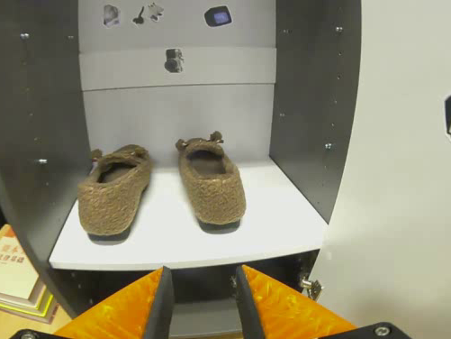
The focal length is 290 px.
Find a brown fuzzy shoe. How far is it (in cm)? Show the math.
Pixel: (211, 174)
Opposite edges: (184, 188), (238, 174)
Size in the image = √((238 - 184)² + (188 - 174)²) = 56 px
True size ≈ 6.6 cm
Distance from the camera = focal length · true size / size in the image = 290 · 6.6 / 56 = 34.2 cm
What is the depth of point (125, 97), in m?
0.490
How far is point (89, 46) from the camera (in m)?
0.447
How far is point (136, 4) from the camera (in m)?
0.431
